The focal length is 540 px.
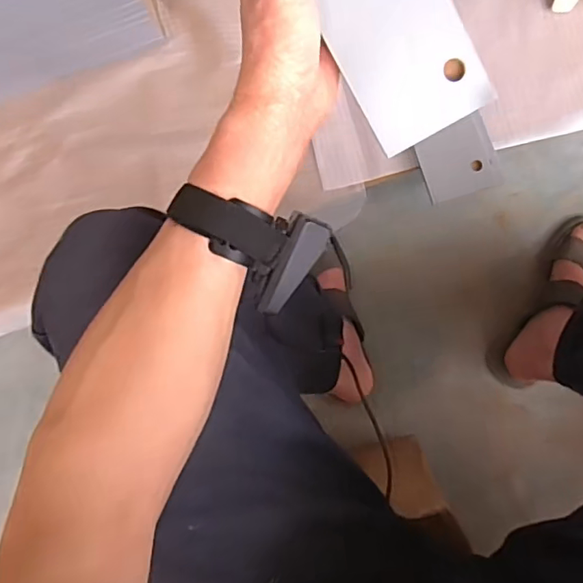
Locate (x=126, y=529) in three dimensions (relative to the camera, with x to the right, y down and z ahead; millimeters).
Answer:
(-77, 113, 292)

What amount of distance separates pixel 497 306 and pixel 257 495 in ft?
1.70

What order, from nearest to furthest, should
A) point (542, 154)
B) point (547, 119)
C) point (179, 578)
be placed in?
point (179, 578), point (547, 119), point (542, 154)

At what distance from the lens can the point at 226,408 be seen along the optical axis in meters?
0.39

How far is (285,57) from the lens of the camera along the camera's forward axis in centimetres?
30.5

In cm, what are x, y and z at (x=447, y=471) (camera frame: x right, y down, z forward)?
(23.0, 25.3, 80.4)

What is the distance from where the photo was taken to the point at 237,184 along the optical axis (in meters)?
0.32

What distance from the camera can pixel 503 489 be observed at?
79.3cm

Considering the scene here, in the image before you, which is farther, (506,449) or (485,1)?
(506,449)

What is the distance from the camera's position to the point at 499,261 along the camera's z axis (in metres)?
0.78

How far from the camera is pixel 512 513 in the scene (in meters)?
0.79

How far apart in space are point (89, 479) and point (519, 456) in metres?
0.67

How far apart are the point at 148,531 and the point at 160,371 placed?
0.08 m

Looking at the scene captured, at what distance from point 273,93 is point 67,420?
0.678 ft

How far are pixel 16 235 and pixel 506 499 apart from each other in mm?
750

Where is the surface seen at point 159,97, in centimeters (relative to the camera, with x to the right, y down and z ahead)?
(-16.7, -25.5, 69.7)

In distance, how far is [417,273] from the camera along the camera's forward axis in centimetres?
82.3

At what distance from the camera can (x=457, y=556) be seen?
1.792 ft

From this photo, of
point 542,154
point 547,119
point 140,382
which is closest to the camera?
point 140,382

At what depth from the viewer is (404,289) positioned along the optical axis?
828 mm

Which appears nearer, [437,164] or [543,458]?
[437,164]

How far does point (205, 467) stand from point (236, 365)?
0.223 feet

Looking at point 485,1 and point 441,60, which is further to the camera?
point 485,1
